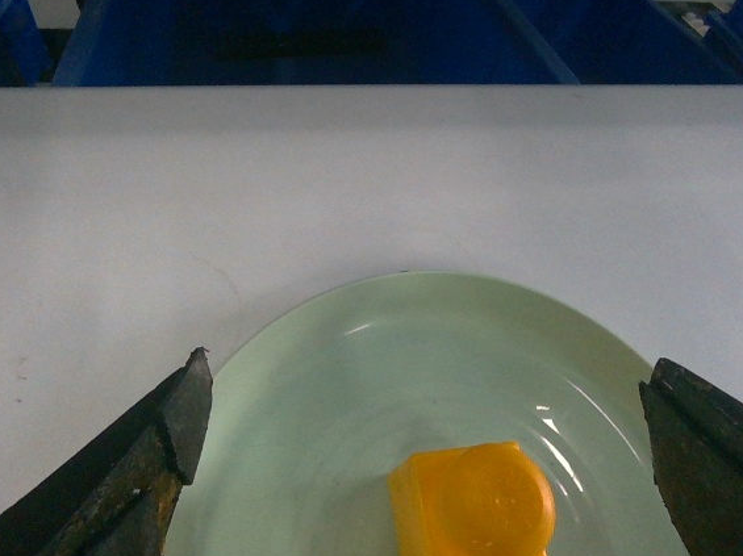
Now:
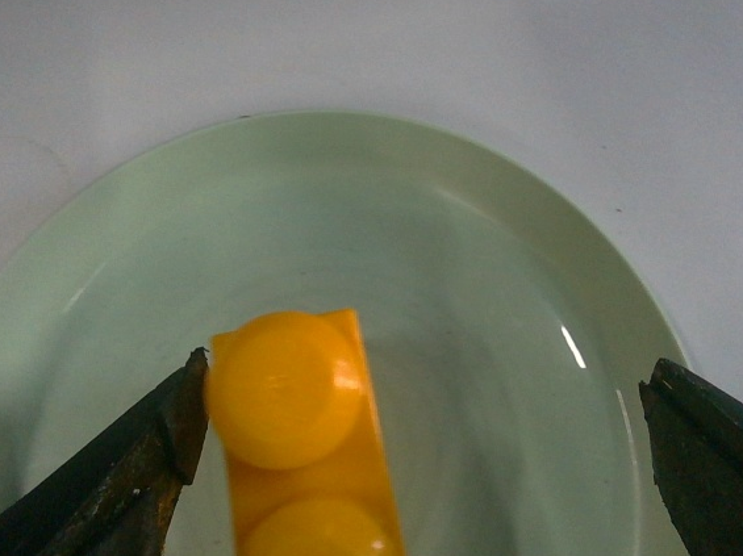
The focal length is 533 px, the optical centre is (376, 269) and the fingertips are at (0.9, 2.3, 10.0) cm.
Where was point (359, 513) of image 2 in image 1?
out of view
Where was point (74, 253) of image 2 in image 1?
[253, 372]
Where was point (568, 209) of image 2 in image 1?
[635, 357]
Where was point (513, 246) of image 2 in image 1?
[598, 392]
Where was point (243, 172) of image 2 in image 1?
[388, 316]
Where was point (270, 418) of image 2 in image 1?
[499, 527]
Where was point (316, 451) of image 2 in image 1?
[526, 555]
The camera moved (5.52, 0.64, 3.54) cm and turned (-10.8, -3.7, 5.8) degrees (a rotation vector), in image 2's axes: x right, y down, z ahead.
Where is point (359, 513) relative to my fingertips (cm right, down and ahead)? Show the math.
Match in image 1: out of view, so can't triangulate
Depth ≈ 8.3 cm
Right of the camera = (x - centre x) × depth / focal length = (359 - 376) × 8.3 / 533 = -0.3 cm
Down from the camera = (y - centre y) × depth / focal length = (513 - 269) × 8.3 / 533 = 3.8 cm
From the fingertips = (right, down, depth) - fingertips = (-0.3, 3.8, 8.3) - (0.9, 2.3, 10.0) = (-1.2, 1.5, -1.7) cm
Between the fingers? yes
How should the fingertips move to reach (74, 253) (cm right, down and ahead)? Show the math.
Match in image 1: (253, 372)
Lens distortion: small
Corrected for the turn = (253, 372) rotated by (10.8, 3.7, -5.8) degrees = (297, 280)
Shift in x = 297 - 74 = 223 px
Pixels from centre = 297 - 376 = -79 px
Depth = (focal length × move right - pixels from centre × move ahead) / shift = (533 × 5.52 - (-79) × 3.54) / 223 = (2942.16 - (-279.66)) / 223 = 3221.82 / 223 = 14.4 cm
Right of the camera = (x - centre x) × depth / focal length = (74 - 376) × 14.4 / 533 = -8.2 cm
Down from the camera = (y - centre y) × depth / focal length = (253 - 269) × 14.4 / 533 = -0.4 cm
From the fingertips = (right, down, depth) - fingertips = (-8.2, -0.4, 14.4) - (0.9, 2.3, 10.0) = (-9.1, -2.7, 4.4) cm
Between the fingers? no
